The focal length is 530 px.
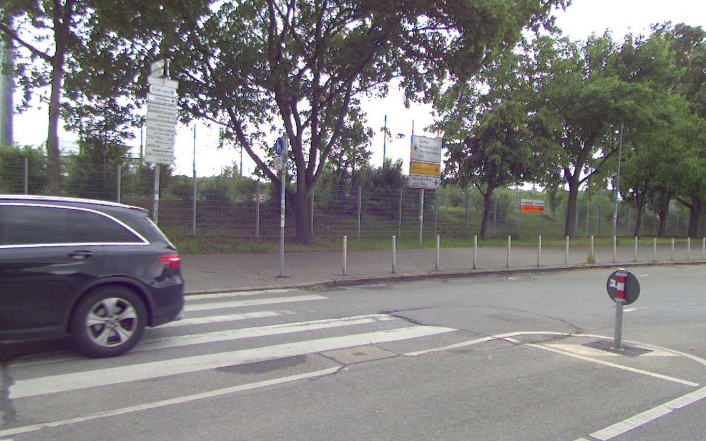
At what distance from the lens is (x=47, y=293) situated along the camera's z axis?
512 centimetres

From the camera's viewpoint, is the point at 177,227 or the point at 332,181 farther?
the point at 332,181

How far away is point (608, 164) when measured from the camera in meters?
37.0

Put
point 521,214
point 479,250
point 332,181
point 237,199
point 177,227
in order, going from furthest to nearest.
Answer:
point 521,214 > point 332,181 > point 237,199 > point 479,250 > point 177,227

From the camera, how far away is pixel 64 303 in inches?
201

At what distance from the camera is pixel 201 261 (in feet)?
20.0

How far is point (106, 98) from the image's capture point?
1557 cm

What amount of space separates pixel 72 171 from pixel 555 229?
28.0 meters

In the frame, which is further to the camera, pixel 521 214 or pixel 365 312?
pixel 521 214

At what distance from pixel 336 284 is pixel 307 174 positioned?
29.1 ft

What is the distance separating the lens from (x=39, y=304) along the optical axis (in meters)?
4.96

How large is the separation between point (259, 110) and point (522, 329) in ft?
57.3

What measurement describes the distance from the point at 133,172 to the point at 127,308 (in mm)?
16601

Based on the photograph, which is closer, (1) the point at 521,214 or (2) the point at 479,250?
(2) the point at 479,250

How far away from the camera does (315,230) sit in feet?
70.6

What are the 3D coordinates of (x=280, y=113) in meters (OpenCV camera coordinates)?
(-2.50, -3.50, 17.89)

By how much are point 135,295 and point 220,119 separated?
14.7 metres

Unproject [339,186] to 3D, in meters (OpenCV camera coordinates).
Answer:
(-0.67, -1.51, 24.70)

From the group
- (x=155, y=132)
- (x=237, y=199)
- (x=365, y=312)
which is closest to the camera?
(x=365, y=312)

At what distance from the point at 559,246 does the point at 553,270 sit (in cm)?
910

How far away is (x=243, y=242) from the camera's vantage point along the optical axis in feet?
56.1

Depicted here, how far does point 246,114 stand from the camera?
2101 cm

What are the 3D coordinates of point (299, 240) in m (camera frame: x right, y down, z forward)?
(-1.96, 0.71, 18.90)
